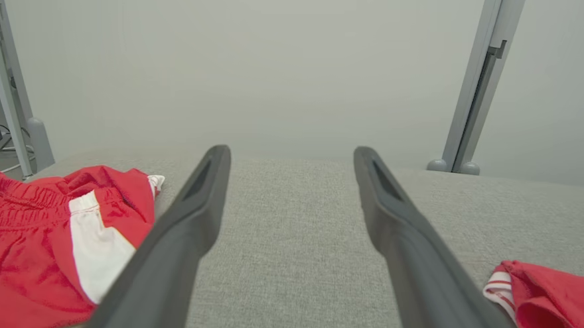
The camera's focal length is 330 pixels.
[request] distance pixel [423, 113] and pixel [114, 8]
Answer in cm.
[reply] 68
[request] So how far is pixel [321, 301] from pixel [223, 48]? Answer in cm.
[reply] 56
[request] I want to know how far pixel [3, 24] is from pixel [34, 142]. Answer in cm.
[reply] 30
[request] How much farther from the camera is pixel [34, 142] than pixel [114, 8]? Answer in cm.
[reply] 20
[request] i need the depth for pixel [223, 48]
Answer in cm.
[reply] 66
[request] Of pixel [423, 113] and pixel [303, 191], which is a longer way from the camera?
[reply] pixel [423, 113]
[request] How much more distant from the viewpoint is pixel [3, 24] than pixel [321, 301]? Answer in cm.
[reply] 46
